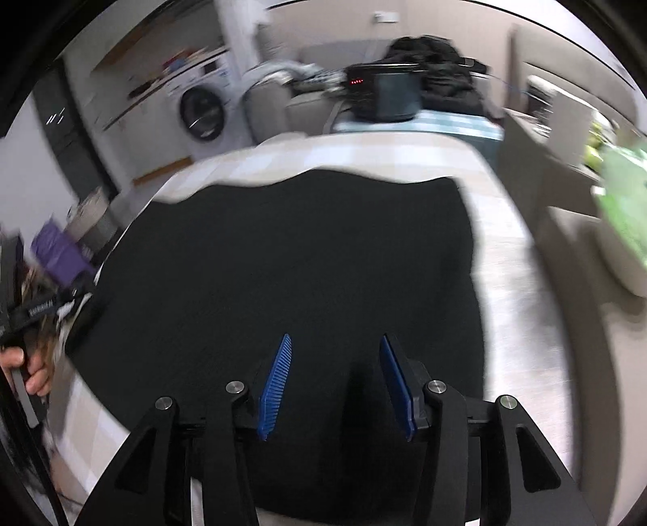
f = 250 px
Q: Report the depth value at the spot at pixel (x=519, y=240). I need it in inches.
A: 8.6 in
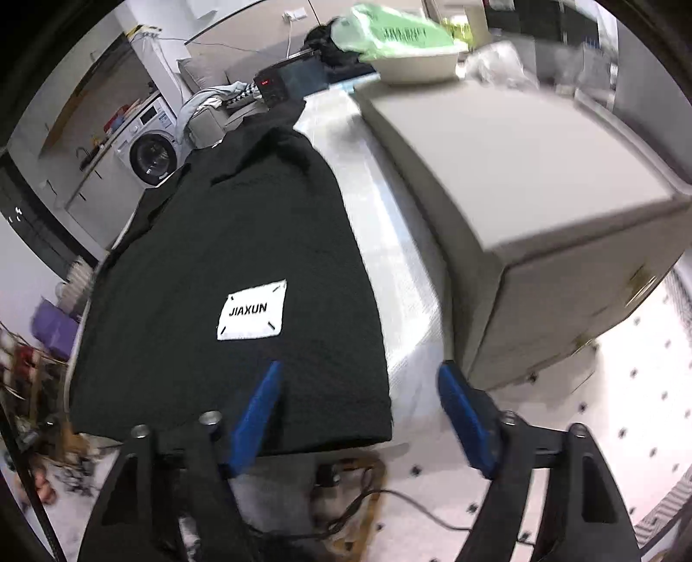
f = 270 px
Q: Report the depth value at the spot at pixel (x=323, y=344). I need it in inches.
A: 6.2 in
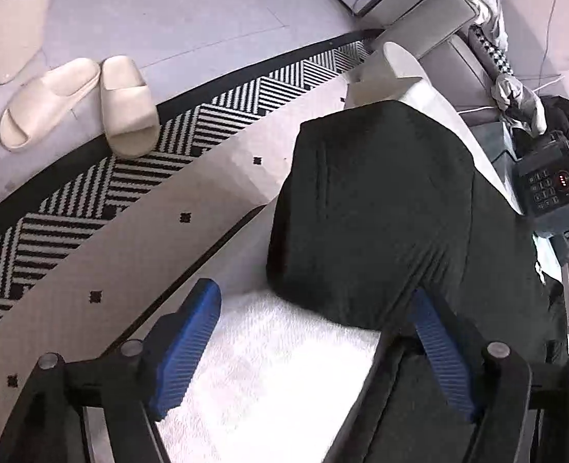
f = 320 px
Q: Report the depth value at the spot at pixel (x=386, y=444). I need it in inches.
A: 5.9 in
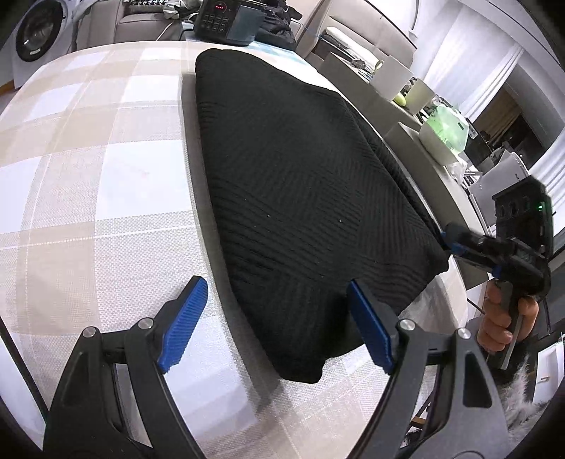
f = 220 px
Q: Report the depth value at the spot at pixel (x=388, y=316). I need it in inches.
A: 3.2 in
